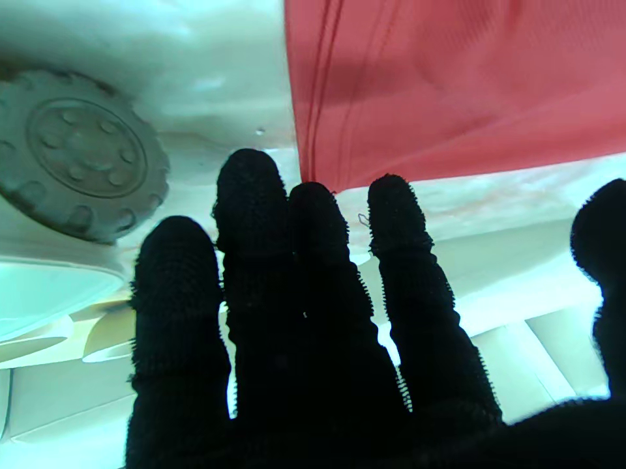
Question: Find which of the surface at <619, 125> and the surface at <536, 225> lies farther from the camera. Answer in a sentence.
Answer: Between the surface at <619, 125> and the surface at <536, 225>, the more distant from the lens is the surface at <536, 225>.

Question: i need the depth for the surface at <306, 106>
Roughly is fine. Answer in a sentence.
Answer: Looking through the camera, the surface at <306, 106> is about 6 inches away.

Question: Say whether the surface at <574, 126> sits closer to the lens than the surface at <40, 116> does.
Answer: Nope.

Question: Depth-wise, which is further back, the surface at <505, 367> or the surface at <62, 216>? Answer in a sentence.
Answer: Of the pair the surface at <505, 367> and the surface at <62, 216>, the one farther out is the surface at <505, 367>.

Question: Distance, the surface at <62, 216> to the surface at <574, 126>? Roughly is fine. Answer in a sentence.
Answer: The segment joining the surface at <62, 216> and the surface at <574, 126> has a length of 11 inches.

